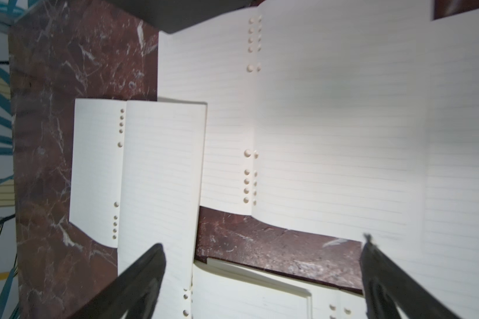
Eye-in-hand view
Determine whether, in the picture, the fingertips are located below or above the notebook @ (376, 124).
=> below
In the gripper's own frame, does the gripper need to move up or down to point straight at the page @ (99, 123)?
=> down
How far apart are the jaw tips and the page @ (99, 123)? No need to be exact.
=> ~36 centimeters
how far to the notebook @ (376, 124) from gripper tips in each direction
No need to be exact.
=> 10 centimeters right, 3 centimeters up and 9 centimeters forward
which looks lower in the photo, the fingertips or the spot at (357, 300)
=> the spot at (357, 300)
